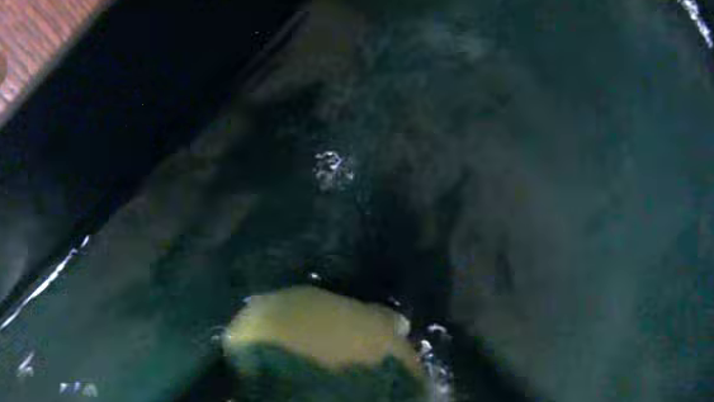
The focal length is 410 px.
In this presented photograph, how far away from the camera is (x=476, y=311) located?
0.101 metres

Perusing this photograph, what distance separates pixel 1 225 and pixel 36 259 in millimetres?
19

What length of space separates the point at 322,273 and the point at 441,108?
0.154ft

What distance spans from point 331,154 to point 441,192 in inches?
1.07

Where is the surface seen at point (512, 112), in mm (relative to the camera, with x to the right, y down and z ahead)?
(36, -21, 96)

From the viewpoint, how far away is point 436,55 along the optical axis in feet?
0.304

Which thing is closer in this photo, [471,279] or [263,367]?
[263,367]

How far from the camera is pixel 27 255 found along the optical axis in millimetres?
79

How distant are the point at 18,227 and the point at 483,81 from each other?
96mm

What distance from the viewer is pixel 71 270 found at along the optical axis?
0.297 ft

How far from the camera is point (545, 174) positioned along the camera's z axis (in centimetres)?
9.8

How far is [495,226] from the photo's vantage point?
0.324ft

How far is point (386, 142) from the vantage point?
0.094 m

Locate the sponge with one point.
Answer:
(321, 344)

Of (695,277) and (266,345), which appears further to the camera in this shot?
(695,277)

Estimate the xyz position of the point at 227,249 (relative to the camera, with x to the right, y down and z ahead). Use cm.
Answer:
(-2.9, 1.1, 9.4)

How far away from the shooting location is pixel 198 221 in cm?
9.2

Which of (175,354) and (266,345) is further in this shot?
(175,354)
